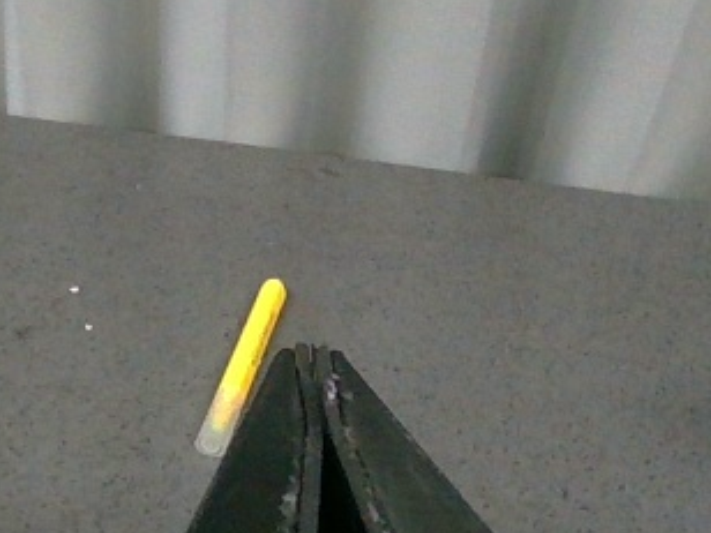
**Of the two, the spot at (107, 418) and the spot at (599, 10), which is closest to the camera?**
The spot at (107, 418) is in front.

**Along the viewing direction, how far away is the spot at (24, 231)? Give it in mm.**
About 569 mm from the camera.

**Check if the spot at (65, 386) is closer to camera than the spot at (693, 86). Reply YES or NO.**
YES

